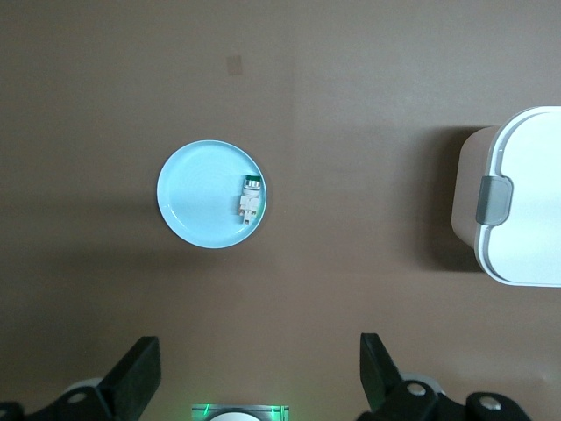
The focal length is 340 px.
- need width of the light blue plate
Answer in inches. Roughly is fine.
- 7 in
